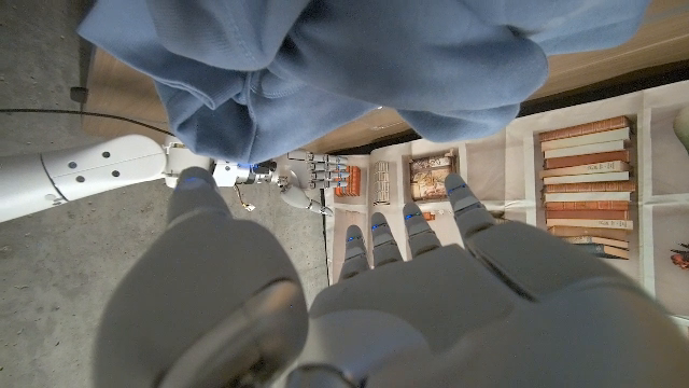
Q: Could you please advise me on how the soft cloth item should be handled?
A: Grip a fold of it gently and lift slowly so it doesn't snag or stretch.
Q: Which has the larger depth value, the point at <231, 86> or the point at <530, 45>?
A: The point at <231, 86>, by depth.
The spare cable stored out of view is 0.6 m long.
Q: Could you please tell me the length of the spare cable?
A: The spare cable is 0.6 m long.
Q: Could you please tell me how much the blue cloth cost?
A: I can't tell its price from the photo.
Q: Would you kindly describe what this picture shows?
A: A robot's pale hand is in the foreground beneath a bunched blue cloth, with another robotic arm and hand, a concrete-like floor and a surface with pictures of books on shelves behind it.
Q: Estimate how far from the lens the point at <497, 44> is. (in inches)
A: Maybe 5.4 inches.
